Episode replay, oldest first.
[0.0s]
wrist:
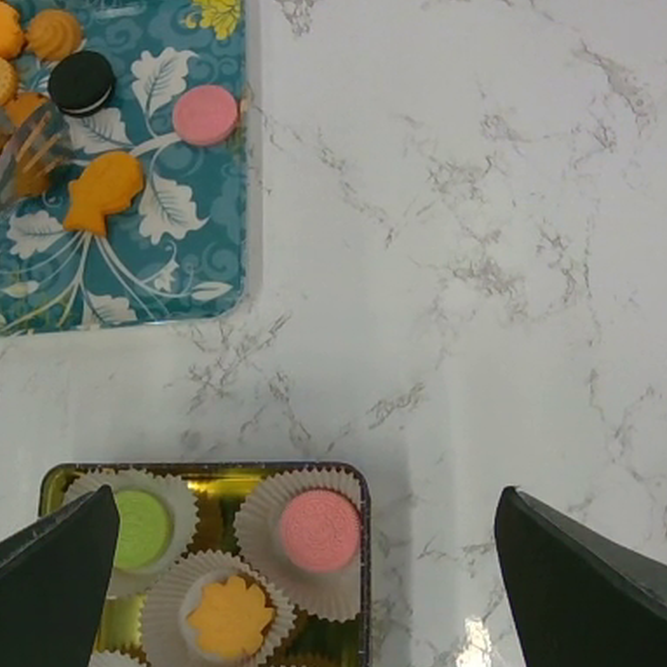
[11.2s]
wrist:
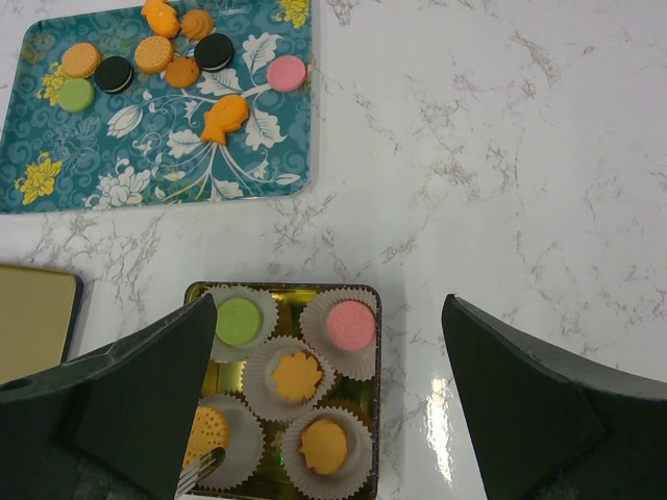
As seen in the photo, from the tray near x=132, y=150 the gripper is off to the right.
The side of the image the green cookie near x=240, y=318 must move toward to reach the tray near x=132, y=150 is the left.
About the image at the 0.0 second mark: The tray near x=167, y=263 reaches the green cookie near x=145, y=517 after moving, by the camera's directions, 0.002 m to the left, 0.154 m down and 0.049 m back.
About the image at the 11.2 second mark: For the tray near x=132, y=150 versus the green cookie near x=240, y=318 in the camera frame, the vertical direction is up.
